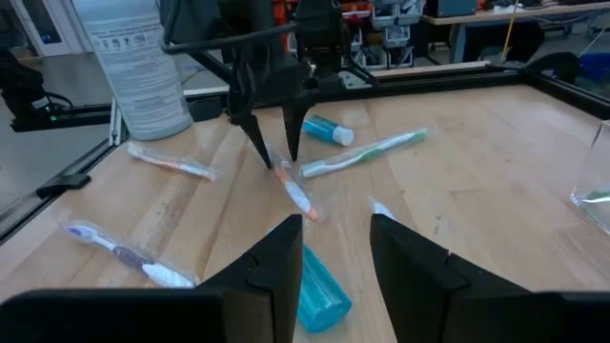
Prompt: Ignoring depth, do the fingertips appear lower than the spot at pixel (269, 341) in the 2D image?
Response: no

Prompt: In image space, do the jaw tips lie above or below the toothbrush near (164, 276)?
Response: above

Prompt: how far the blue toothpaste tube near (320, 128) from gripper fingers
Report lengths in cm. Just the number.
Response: 34.6

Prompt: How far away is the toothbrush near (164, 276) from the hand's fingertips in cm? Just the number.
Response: 19.9

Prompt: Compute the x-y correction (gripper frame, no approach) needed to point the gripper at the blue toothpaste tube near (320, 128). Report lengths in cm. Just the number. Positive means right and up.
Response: (0.9, -3.9)

